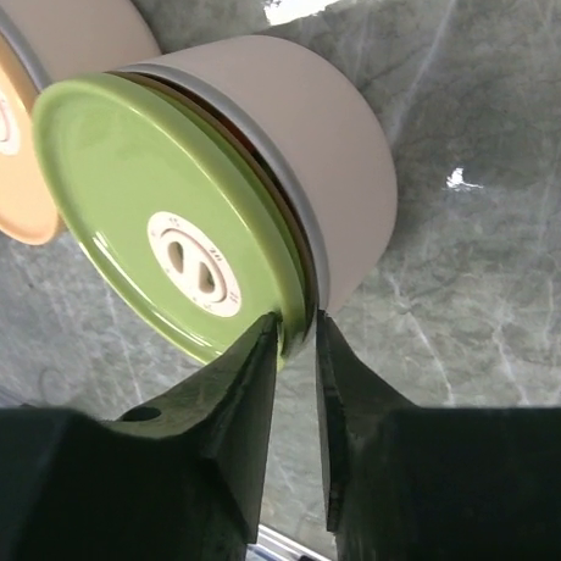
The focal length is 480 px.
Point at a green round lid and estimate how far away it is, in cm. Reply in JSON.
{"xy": [165, 207], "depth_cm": 15.0}
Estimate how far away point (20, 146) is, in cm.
19.4
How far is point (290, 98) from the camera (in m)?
0.14
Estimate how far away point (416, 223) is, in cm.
19.1
